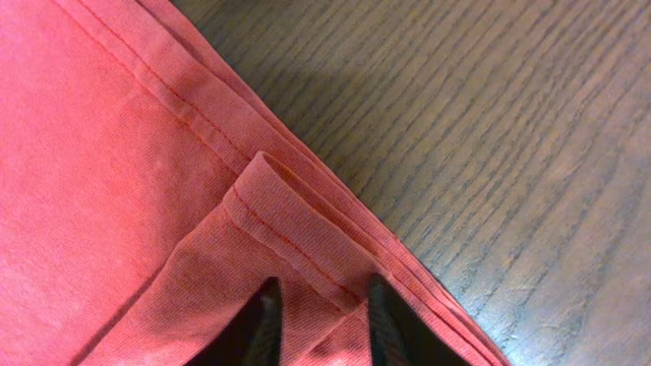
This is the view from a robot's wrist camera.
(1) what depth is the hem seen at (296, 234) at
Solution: 0.102 meters
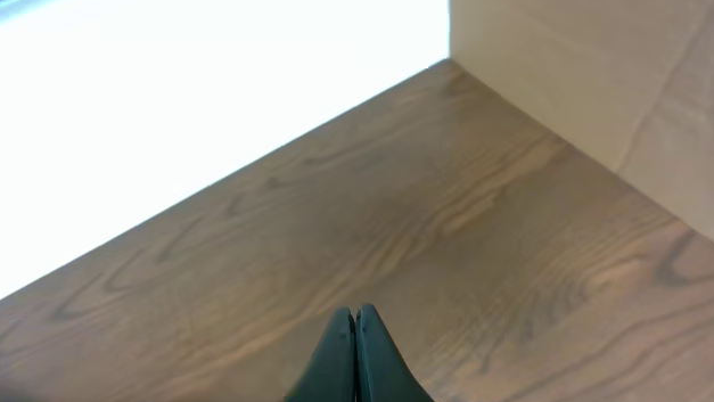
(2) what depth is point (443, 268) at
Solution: 0.534 meters
